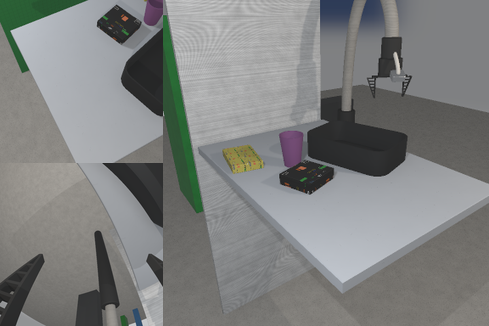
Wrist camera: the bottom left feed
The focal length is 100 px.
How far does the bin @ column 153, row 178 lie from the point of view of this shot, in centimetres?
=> 16.6 cm
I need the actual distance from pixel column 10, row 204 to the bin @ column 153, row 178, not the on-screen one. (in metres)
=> 1.582 m
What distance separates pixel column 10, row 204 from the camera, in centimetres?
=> 109.4 cm
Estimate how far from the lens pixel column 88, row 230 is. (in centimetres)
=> 119.7 cm
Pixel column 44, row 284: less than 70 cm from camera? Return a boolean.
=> false
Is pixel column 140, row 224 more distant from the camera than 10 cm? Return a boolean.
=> true
